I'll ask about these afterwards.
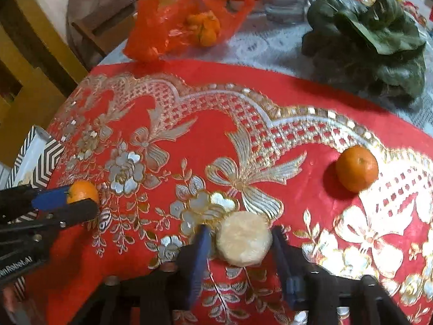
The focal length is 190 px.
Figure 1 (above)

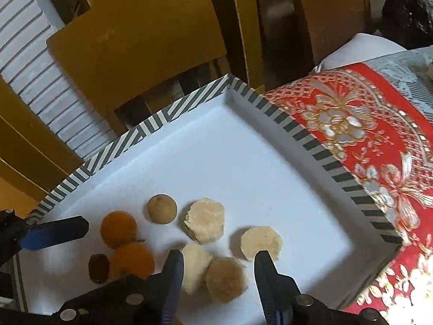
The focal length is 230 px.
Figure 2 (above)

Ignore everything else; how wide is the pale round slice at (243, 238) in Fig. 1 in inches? 1.3 inches
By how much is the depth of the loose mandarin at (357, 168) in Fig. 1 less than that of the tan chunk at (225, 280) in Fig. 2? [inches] 1.4 inches
